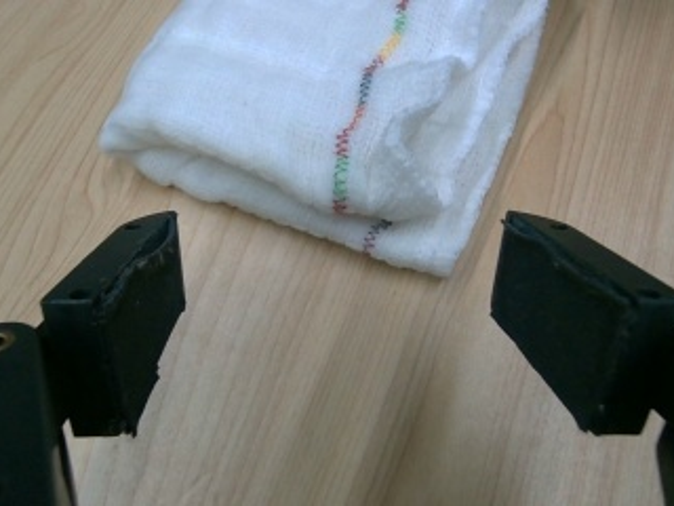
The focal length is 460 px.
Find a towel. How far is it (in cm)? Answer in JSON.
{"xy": [319, 110], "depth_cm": 14.7}
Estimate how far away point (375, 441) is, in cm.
13.2
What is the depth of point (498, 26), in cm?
17.3
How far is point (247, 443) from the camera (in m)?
0.137
